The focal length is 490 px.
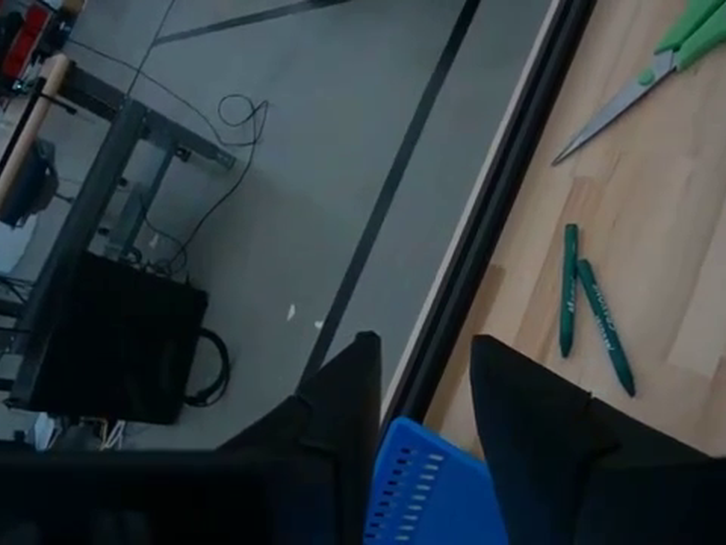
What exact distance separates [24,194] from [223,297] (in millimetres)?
961

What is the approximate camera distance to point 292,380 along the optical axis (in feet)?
5.70

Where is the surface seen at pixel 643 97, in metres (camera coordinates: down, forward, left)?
(-0.118, 0.318, -0.189)

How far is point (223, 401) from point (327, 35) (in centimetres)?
174.1

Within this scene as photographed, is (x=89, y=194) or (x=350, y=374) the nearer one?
(x=350, y=374)

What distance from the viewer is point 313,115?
87.36 inches

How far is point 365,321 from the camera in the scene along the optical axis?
160.5 cm

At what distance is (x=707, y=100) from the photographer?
0.29m

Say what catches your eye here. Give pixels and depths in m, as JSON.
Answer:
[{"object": "bright-blue plastic bin", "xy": [424, 485], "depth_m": 0.320}]

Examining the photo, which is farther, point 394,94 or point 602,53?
point 394,94

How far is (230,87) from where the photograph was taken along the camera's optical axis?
113.95 inches

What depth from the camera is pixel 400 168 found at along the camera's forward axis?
1.73m

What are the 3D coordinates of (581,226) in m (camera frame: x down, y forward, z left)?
(-0.031, 0.318, -0.145)

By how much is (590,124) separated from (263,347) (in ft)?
5.59

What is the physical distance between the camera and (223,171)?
8.587ft

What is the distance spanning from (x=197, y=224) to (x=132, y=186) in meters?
0.47

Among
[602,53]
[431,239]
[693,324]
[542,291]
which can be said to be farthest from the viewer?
[431,239]

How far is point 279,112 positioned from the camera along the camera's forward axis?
7.992 ft
